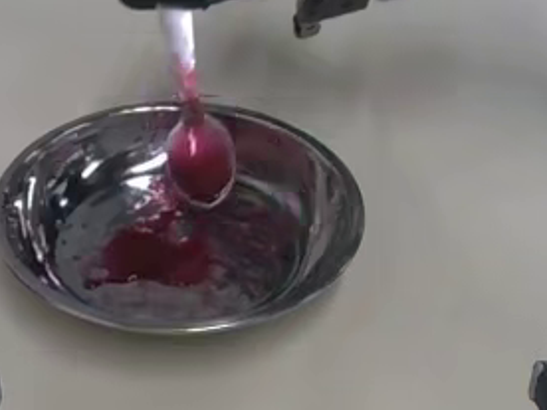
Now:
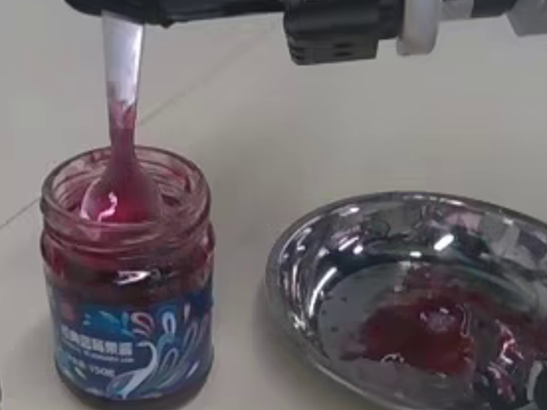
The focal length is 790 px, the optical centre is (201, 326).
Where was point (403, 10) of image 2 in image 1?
moved
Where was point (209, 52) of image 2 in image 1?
out of view
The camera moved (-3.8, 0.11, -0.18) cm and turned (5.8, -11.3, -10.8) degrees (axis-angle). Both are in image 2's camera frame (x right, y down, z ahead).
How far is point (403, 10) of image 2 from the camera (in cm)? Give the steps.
Match in image 1: it moved, so can't triangulate
Depth by eye ~ 22.2 cm
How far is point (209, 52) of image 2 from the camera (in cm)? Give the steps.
Match in image 1: out of view, so can't triangulate
Depth by eye ~ 52.0 cm
